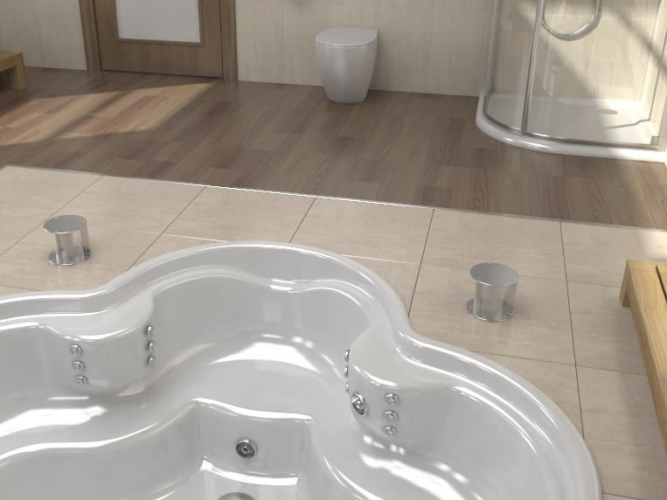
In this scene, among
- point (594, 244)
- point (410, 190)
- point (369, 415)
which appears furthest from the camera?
point (410, 190)

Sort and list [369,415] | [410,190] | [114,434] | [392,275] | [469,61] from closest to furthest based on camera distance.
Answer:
[369,415]
[114,434]
[392,275]
[410,190]
[469,61]

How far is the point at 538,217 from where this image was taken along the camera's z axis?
316cm

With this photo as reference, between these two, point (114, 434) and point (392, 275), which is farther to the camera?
point (392, 275)

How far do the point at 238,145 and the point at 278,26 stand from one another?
123 cm

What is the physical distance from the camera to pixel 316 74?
4829 mm

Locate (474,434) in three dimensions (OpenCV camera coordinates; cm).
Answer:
(40, 53, 226)

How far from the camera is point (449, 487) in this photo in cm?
233

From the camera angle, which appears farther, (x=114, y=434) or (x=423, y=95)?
(x=423, y=95)

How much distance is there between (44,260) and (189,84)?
2.37m

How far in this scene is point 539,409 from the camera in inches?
81.8

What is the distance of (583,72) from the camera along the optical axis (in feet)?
12.0

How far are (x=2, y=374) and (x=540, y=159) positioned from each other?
2.56m

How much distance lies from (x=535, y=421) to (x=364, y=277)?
80 cm

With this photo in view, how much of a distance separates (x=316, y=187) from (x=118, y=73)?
2.33 meters

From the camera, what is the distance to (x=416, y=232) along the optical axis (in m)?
3.03

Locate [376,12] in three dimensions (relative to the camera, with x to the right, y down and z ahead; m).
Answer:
(0.25, -1.41, 4.58)

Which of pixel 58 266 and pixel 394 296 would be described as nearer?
pixel 394 296

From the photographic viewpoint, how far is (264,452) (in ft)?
8.82

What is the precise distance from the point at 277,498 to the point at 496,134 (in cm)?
223

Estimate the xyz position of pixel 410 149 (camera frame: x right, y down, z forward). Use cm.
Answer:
(38, -50, 386)

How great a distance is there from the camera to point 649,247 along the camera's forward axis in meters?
2.94

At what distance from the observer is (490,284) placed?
2411 mm
